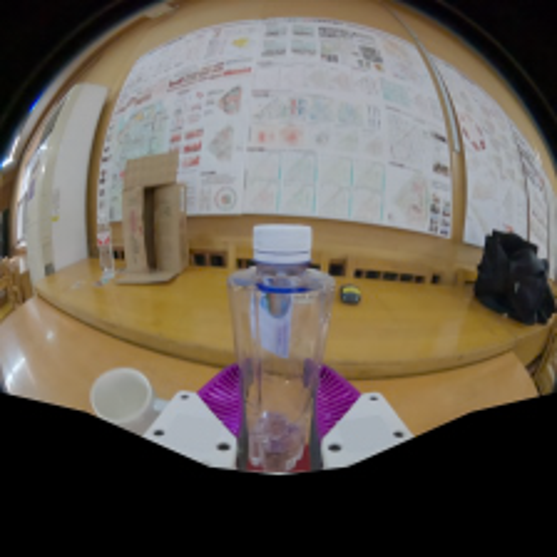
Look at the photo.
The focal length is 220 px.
distance between pixel column 401, row 222 and pixel column 234, row 197 (inches):
24.1
range to pixel column 401, row 222 (inches):
27.1
farther from viewpoint pixel column 230, row 252 vs pixel column 376, row 182:
pixel column 230, row 252
closest to lens, pixel column 113, row 299 or pixel column 426, row 242:
pixel column 113, row 299
true distance pixel column 431, row 197 to pixel column 426, row 242 (inches):
7.1
pixel column 431, row 197 camera distance (inches):
25.2
measured depth of pixel column 234, row 197 (inches):
28.7
line length pixel column 230, row 252 to pixel column 376, row 182 (inches):
23.4
